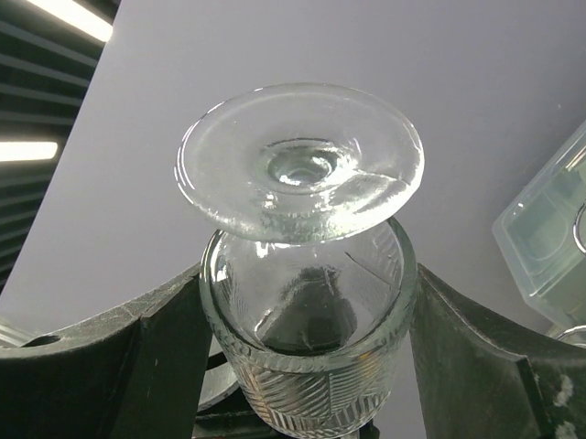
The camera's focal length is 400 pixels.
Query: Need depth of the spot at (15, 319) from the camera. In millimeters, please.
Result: 803 millimeters.
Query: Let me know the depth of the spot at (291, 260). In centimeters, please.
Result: 11 centimeters.
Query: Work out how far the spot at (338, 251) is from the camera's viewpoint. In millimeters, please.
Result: 108 millimeters.
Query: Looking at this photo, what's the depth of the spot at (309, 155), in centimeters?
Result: 10 centimeters.
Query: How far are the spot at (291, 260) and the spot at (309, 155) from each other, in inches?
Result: 1 inch.
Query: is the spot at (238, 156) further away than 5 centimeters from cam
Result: Yes.
